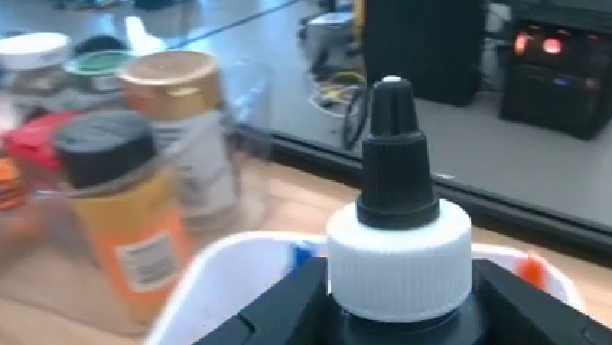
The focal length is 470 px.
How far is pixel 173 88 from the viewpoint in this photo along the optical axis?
28.0 cm

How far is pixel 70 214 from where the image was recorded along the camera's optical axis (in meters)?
0.23

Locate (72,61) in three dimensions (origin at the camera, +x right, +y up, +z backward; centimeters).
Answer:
(-15.1, 7.2, -33.1)

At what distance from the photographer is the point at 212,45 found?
316.7cm

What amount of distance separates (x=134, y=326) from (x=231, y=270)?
11.1cm

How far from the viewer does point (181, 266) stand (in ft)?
0.86

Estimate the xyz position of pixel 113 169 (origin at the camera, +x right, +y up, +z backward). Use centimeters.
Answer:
(-8.5, 0.1, -22.2)

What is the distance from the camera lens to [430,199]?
3.25 inches

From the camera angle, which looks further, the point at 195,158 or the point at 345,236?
the point at 195,158

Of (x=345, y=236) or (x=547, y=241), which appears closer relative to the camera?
(x=345, y=236)

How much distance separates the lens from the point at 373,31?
88.35 inches

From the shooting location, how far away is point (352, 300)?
3.21 inches

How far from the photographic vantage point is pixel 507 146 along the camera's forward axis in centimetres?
199.0

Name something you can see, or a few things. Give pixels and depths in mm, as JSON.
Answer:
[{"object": "small black bottle", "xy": [396, 264], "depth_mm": 76}]

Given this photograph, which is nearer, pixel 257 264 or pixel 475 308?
pixel 475 308

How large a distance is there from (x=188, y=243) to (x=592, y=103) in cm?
217.2

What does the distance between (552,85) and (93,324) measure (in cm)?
219.8

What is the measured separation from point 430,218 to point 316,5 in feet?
12.71
